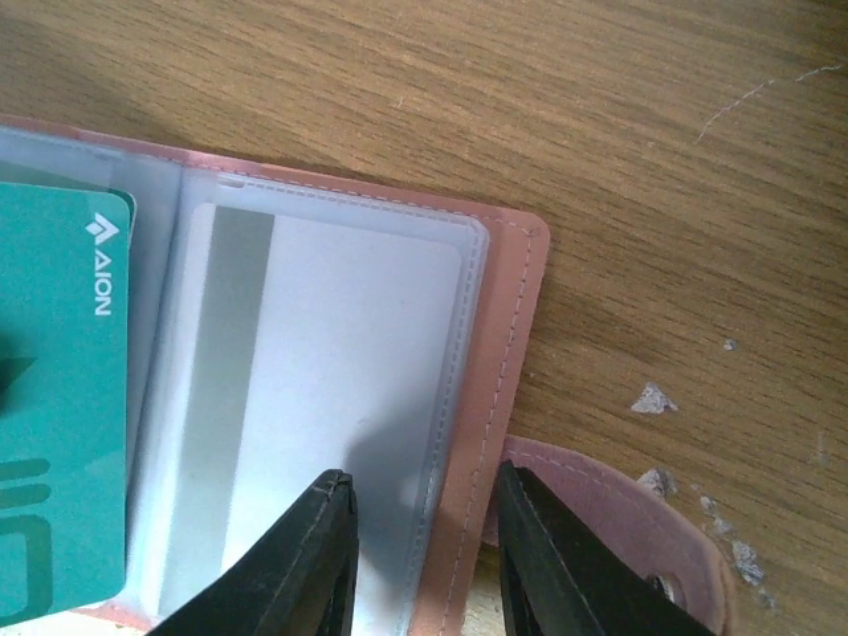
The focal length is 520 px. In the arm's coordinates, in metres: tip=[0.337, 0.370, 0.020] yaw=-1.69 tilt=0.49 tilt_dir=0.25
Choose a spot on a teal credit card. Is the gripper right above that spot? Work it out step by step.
Teal credit card: pixel (62, 237)
Spot straight below the gripper: (428, 498)
Offset right in the image ~ -0.061 m
Offset up in the image ~ 0.048 m
Image right, in the arm's axes = (cos(yaw), sin(yaw)) = (cos(-1.69), sin(-1.69)) = (-0.119, -0.993)
Image up, in the arm's axes = (-sin(yaw), cos(yaw)) = (0.993, -0.119)
Move = offset right * image right + offset up * image up = -0.061 * (-0.119, -0.993) + 0.048 * (0.993, -0.119) = (0.055, 0.055) m
New position = tip + move = (0.337, 0.370) + (0.055, 0.055) = (0.392, 0.425) m
Length of the move = sqrt(0.055**2 + 0.055**2) = 0.078 m
Lined up (within 0.02 m)? 0.078 >= 0.02, so no
